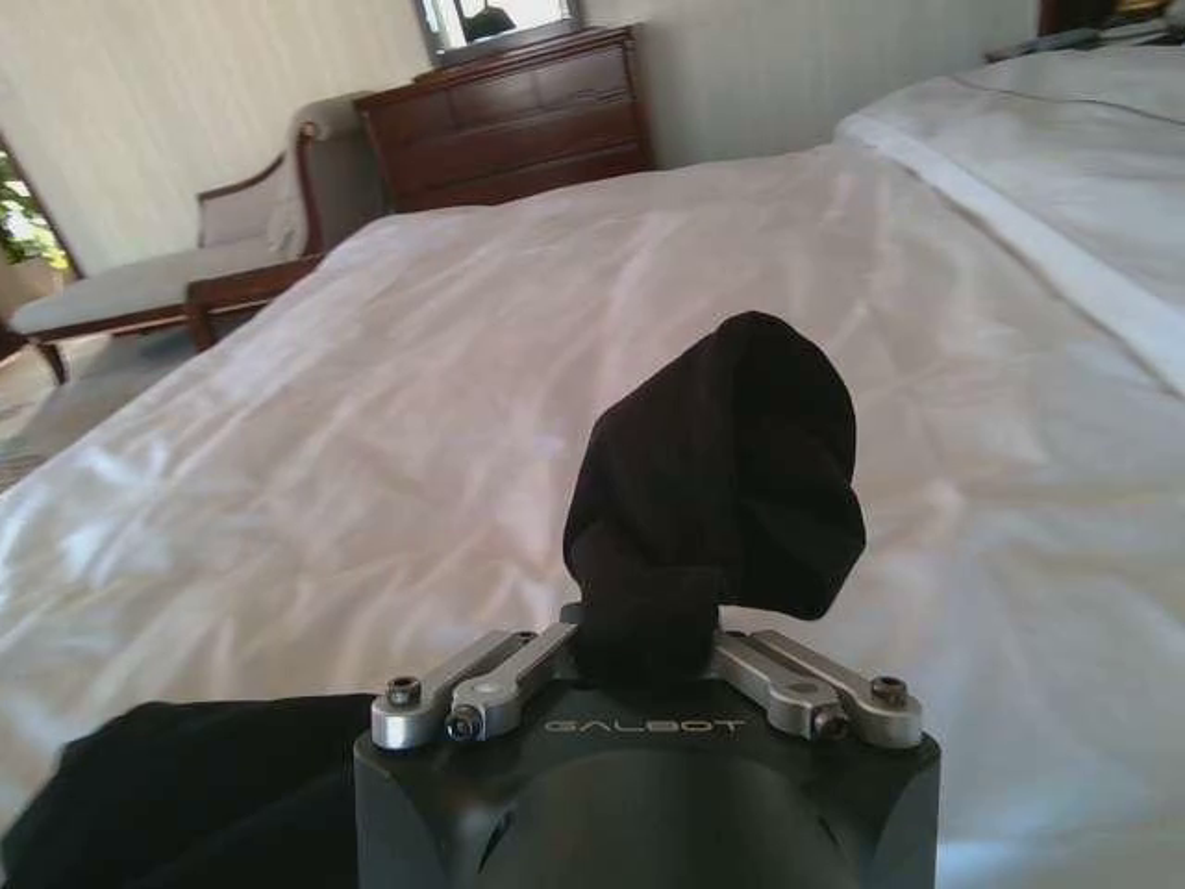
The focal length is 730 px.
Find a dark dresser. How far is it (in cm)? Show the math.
Location: (524, 121)
Endpoints: (377, 152), (639, 94)
Apparent size = √((639 − 377)² + (152 − 94)²) = 268 px
True size ≈ 109.3 cm
Distance from the camera = focal length × true size ÷ apparent size = 730 × 109.3 ÷ 268 = 297.7 cm
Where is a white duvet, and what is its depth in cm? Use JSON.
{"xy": [330, 500], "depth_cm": 59.7}
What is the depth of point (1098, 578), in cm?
34.6
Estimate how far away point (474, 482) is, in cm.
58.1
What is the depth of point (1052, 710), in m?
0.299
